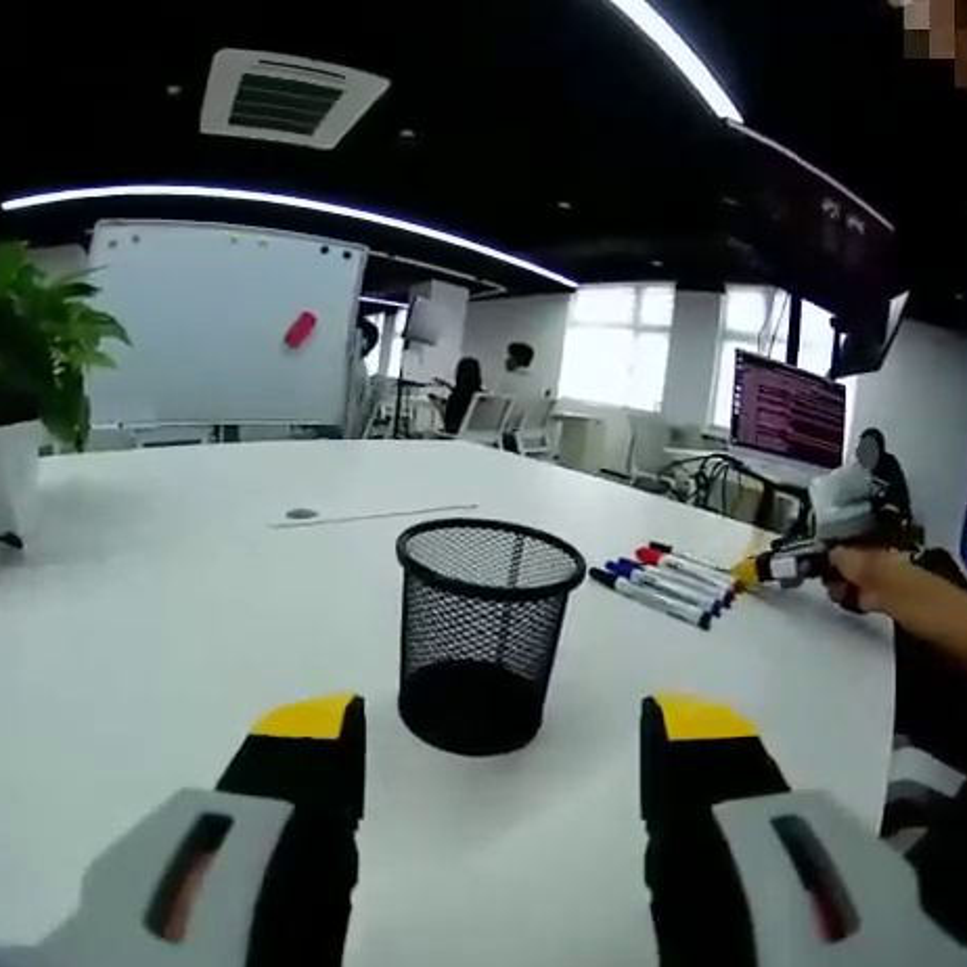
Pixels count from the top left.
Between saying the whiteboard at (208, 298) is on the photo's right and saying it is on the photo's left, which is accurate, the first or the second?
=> the second
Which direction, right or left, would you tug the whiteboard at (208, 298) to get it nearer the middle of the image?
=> right
